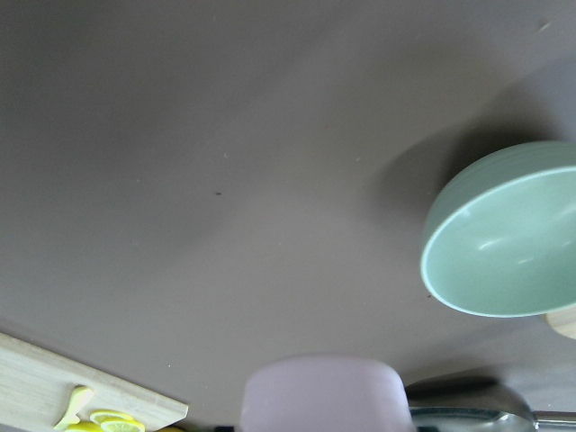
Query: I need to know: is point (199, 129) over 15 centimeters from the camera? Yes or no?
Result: yes
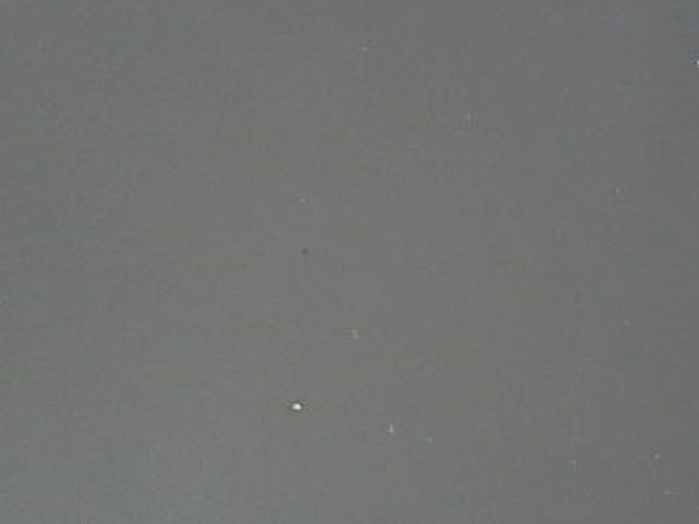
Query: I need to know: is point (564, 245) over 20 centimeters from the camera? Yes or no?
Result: yes
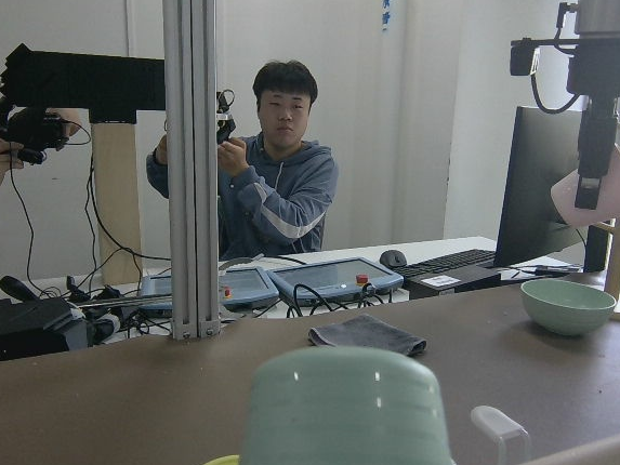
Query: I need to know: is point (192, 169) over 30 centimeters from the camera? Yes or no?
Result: yes
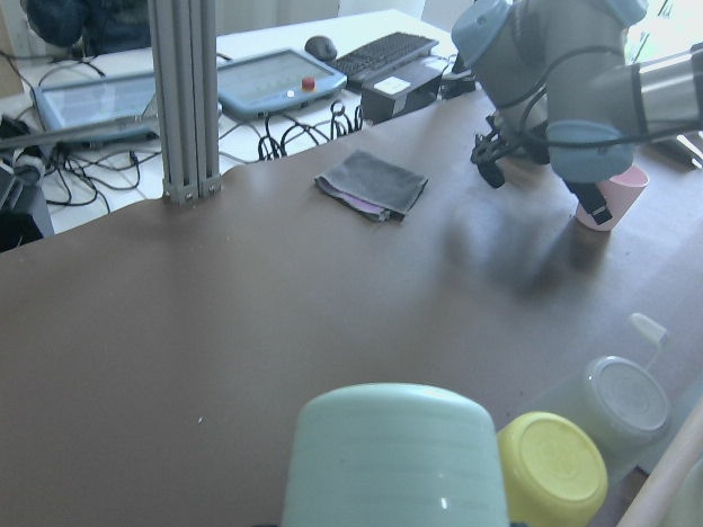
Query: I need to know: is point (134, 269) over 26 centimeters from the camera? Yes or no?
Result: yes
